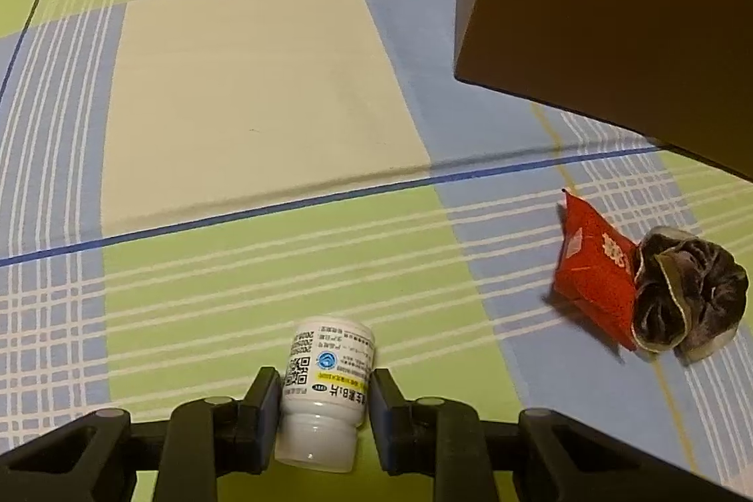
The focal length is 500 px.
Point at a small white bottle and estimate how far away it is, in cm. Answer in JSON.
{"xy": [329, 363], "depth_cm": 14.3}
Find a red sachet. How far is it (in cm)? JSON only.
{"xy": [596, 276], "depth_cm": 16.7}
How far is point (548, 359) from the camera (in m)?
0.178
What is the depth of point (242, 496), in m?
0.152
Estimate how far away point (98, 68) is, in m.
0.237
